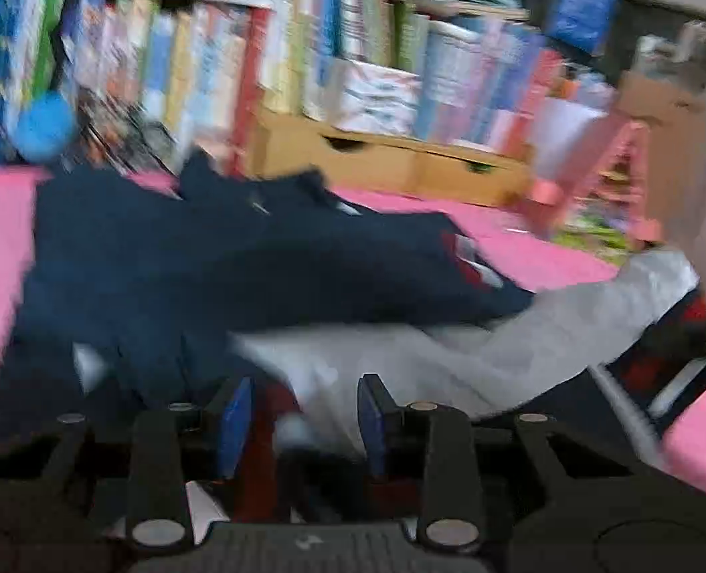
1. From the camera, how far is the point at (437,455)?
82 millimetres
2. Estimate the camera's range to the point at (476,303).
425 millimetres
3. For this image, determine the depth of the point at (368,230).
488 millimetres
4. Of the two, the point at (185,299) and the point at (543,63), which one is farther back?
the point at (543,63)
5. How far into the scene is the point at (685,146), counting from the camera?
690 millimetres
6. Tell me how far into the scene the point at (203,23) sits, measured from the camera.
518 millimetres
7. Distance between the point at (437,455) and the point at (185,299) please
273 millimetres
8. For the log: distance between the point at (685,146) and the point at (476,303)?
585 millimetres
